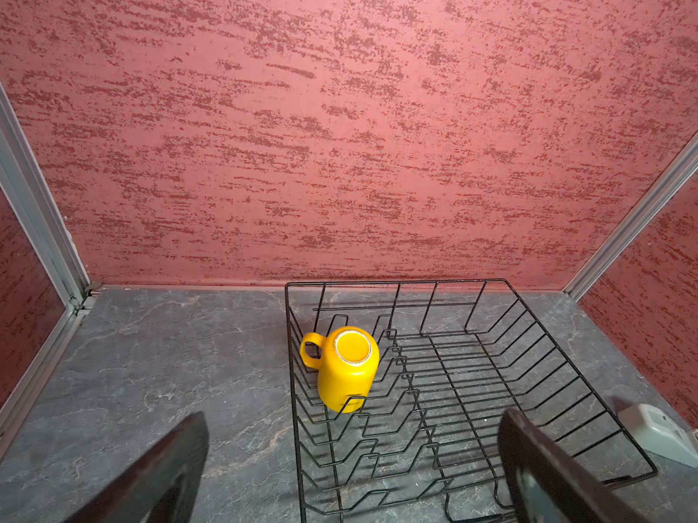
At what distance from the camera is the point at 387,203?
1.847 ft

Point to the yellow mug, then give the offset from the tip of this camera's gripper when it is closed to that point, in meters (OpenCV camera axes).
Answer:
(346, 367), offset (-0.004, 0.079, 0.288)

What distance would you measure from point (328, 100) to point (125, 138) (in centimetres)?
29.6

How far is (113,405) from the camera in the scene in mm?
407

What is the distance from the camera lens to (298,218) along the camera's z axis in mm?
551

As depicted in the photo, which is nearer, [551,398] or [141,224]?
[141,224]

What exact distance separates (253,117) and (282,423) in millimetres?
423

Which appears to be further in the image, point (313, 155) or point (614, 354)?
point (614, 354)

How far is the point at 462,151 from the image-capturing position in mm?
521

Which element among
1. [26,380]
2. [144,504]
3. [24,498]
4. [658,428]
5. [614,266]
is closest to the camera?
[144,504]

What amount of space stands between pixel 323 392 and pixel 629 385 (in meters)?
0.675

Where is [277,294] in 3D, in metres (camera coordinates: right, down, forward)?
(-0.148, 0.064, 0.610)

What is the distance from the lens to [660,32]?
0.454 metres

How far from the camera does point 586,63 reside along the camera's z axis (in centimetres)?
46.3

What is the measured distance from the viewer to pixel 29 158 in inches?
16.20

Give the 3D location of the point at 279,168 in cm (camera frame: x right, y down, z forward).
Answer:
(-11.5, -14.4, 48.3)

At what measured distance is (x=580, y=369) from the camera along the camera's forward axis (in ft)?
2.066

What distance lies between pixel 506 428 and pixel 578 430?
2.007ft
